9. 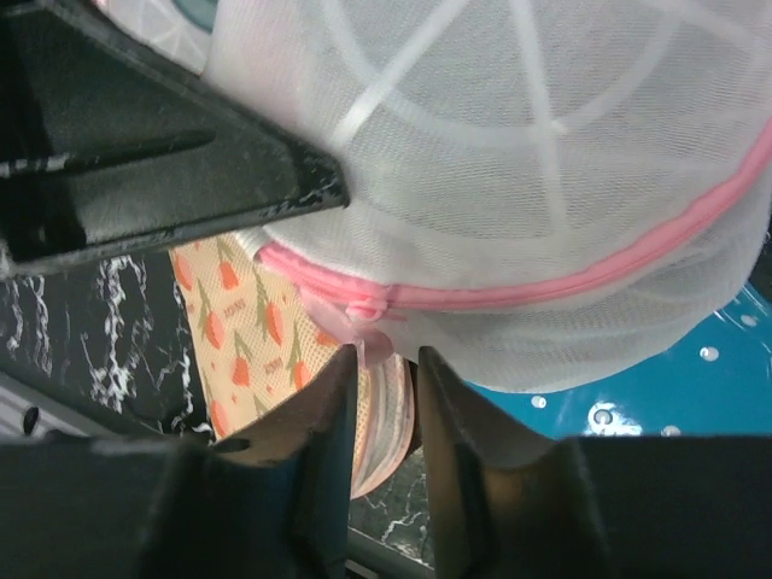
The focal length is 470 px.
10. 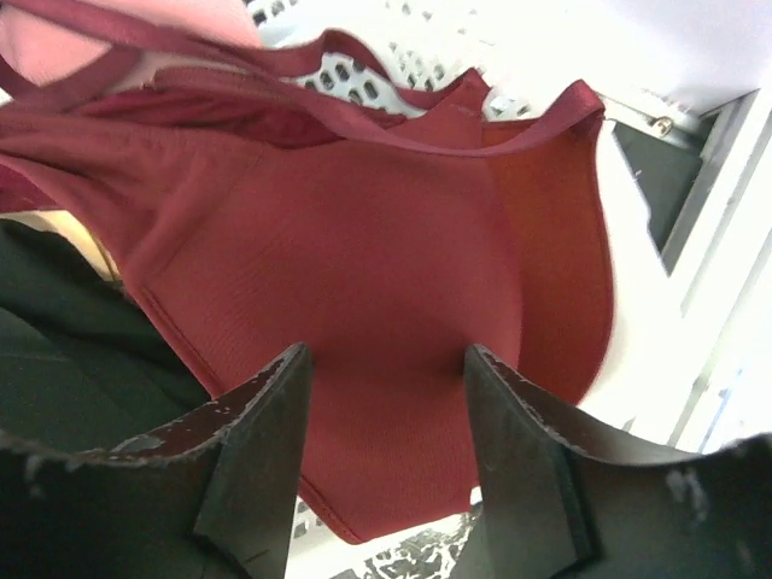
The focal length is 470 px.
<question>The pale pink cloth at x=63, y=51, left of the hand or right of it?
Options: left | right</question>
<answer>left</answer>
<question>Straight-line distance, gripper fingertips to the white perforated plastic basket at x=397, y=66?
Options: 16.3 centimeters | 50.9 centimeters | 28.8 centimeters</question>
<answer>16.3 centimeters</answer>
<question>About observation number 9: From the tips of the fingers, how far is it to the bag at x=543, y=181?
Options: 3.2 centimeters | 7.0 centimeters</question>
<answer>7.0 centimeters</answer>
